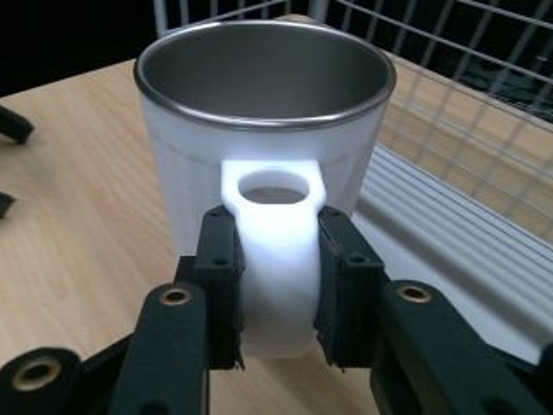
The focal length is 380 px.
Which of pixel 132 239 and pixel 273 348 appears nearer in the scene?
pixel 273 348

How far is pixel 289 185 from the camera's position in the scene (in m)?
0.098

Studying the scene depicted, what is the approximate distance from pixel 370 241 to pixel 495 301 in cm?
7.9

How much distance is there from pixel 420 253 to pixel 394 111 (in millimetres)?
197

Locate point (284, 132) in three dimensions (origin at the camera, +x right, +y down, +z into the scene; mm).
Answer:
(2, -18, 91)

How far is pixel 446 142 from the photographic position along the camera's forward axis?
0.376 m

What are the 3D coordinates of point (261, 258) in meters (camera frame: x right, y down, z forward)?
(-0.003, 0.011, 0.081)

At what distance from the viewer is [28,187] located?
285 mm

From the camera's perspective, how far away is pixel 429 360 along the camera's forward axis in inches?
2.14

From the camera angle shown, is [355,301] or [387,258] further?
[387,258]

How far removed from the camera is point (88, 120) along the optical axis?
0.355 m

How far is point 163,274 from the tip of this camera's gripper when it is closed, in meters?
0.156

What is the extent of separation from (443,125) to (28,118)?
1.362 ft

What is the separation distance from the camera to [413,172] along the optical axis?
1.037 feet

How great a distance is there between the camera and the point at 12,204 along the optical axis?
271mm

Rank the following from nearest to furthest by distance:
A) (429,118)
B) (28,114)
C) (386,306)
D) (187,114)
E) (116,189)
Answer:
(386,306), (187,114), (116,189), (28,114), (429,118)

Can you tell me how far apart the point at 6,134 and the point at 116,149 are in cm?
9.7

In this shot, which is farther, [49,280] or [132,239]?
[132,239]

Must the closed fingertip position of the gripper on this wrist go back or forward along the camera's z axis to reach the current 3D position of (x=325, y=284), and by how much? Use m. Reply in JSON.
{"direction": "back", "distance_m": 0.032}

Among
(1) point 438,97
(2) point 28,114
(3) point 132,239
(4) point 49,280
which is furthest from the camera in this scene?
(1) point 438,97

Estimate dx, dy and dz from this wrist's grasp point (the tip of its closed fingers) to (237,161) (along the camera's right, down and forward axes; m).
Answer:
(-0.008, -0.018, -0.017)

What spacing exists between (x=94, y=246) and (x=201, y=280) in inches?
8.56

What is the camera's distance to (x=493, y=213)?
0.292 m

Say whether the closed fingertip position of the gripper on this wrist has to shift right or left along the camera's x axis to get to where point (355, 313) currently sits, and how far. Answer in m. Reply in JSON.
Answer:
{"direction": "right", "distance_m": 0.018}

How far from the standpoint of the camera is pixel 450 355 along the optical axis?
0.056 meters

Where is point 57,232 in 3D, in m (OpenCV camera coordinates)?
(-0.159, 0.018, 0.258)

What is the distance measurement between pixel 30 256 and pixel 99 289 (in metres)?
0.059
